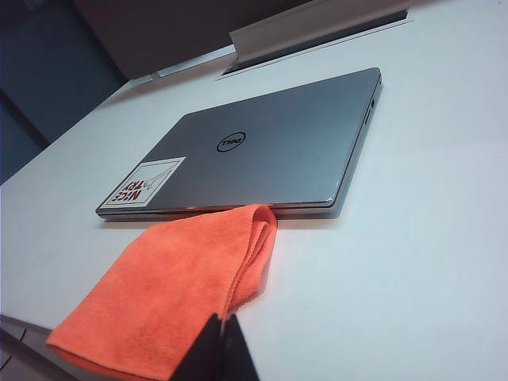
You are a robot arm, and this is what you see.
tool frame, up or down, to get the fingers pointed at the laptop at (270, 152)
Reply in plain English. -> The gripper should go down.
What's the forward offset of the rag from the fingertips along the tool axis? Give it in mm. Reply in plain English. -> Around 145 mm forward.
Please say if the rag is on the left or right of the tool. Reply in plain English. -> That's left.
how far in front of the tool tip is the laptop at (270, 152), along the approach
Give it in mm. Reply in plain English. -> The laptop is 283 mm ahead.
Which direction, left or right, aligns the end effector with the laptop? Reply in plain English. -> The laptop? right.
